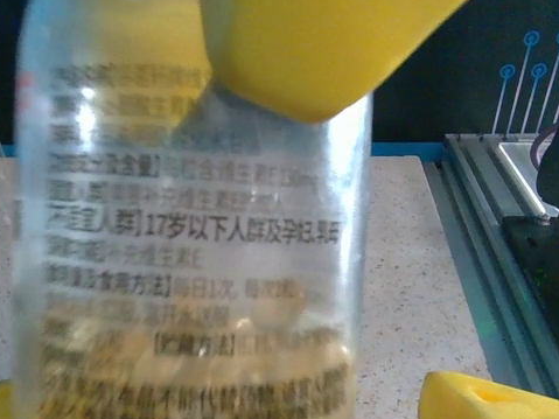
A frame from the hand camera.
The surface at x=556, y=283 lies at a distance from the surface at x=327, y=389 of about 0.38 metres.
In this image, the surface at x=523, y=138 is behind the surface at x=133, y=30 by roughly 0.59 metres.
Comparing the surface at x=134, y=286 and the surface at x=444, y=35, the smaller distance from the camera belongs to the surface at x=134, y=286.
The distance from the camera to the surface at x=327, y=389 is 0.06 metres.
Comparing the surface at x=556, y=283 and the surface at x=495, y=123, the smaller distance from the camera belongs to the surface at x=556, y=283.
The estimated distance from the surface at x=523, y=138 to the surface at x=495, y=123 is 0.04 metres.
